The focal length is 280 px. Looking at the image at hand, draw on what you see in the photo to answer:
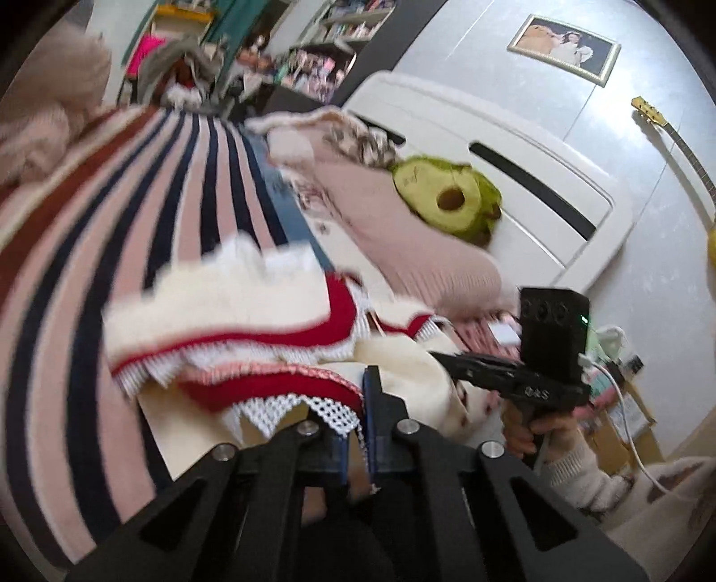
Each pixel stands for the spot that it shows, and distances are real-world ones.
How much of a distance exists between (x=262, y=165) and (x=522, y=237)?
0.821m

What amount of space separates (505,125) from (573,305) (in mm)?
920

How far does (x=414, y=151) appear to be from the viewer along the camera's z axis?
0.990 metres

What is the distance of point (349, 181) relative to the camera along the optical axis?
2.421ft

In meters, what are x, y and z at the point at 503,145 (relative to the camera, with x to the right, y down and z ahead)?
(0.516, -0.549, 0.745)

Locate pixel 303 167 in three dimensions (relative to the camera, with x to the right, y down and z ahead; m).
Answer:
(-0.171, -0.441, 0.810)

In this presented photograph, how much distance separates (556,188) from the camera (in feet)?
2.078

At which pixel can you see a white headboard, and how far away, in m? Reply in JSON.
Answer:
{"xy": [515, 148], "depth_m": 0.716}

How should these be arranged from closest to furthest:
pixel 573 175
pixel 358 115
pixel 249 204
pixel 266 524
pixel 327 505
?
pixel 266 524, pixel 327 505, pixel 249 204, pixel 573 175, pixel 358 115

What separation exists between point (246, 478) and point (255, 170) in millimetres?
773

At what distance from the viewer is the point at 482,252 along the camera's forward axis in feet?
2.152

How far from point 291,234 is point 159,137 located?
1.933 ft

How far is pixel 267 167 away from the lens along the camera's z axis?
0.729 meters

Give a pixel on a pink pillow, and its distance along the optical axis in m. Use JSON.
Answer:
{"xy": [403, 233], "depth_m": 0.585}

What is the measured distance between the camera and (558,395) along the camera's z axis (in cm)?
16.4

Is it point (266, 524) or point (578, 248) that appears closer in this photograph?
point (266, 524)

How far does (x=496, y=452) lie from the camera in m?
0.063

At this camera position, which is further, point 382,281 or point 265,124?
point 265,124

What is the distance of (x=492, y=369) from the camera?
0.684ft

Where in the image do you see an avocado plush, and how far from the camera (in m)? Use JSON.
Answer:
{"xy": [448, 197], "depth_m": 0.721}

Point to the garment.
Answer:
(251,314)
